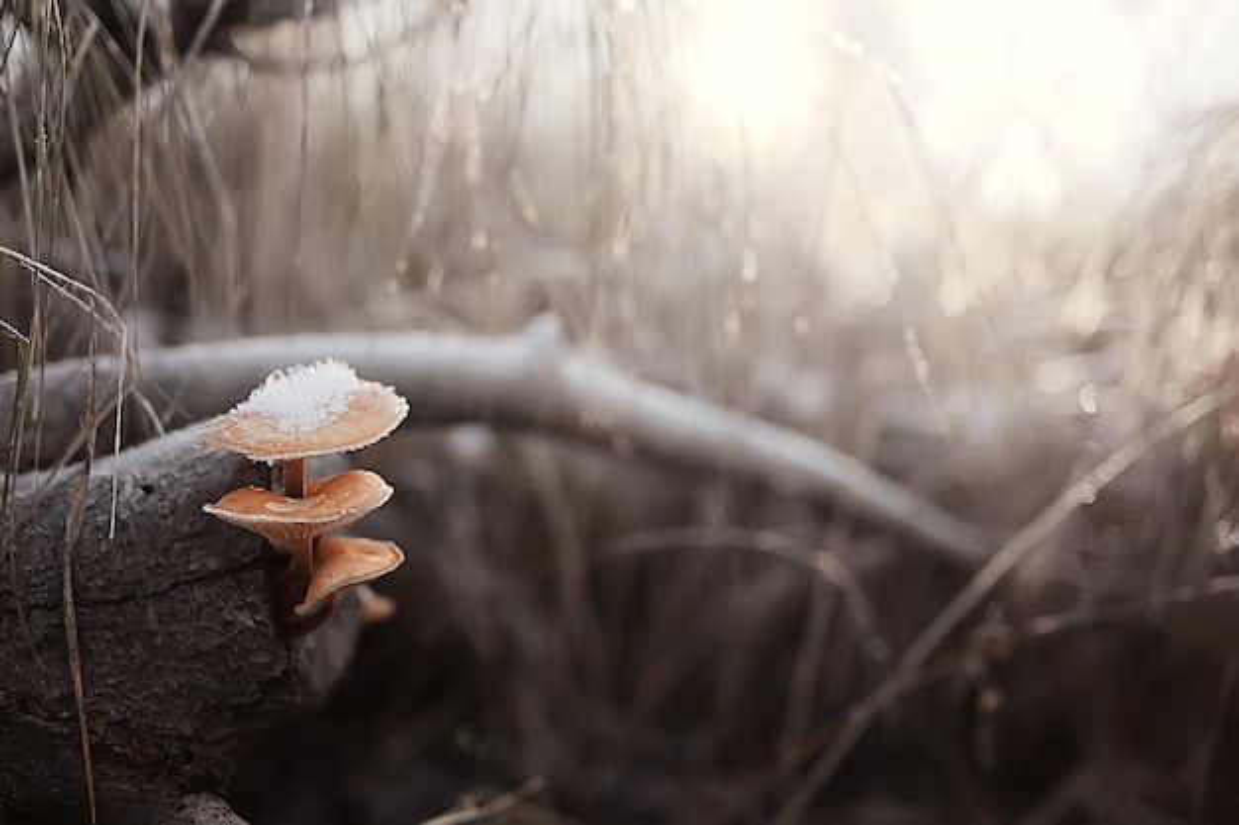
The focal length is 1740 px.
which nearer the brown mushroom cap seen at (307, 414) or the point at (1222, 143)	the brown mushroom cap seen at (307, 414)
camera-to-point at (232, 42) distance	0.438 metres
d(the brown mushroom cap seen at (307, 414), the mushroom seen at (297, 438))	0.009 metres
lens-to-mushroom seen at (297, 438) distance	0.324 metres
the point at (4, 614) camera depth	0.353 metres
3D distance between the point at (232, 42) and the point at (32, 535)	0.144 metres
the point at (32, 535) range from camera	0.359 metres
